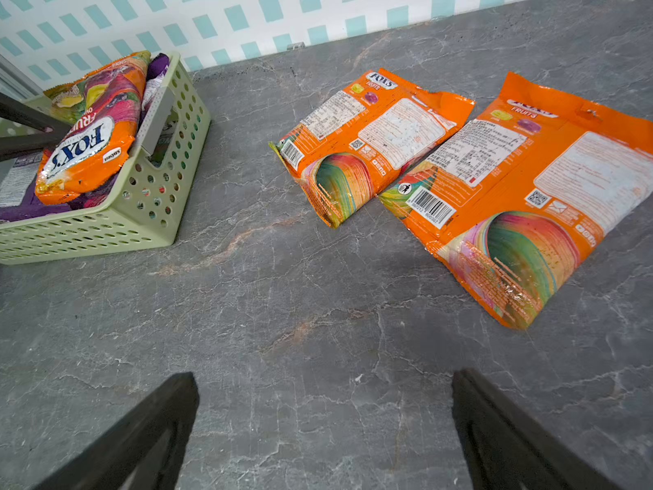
> Across the image, toward the orange bag at (523, 191), which way does the pale yellow-green basket at (134, 221) need to go? Left or right?
right
> fingertips past the pale yellow-green basket at (134, 221) after moving the gripper 2.7 inches forward? Reply YES or NO.
NO
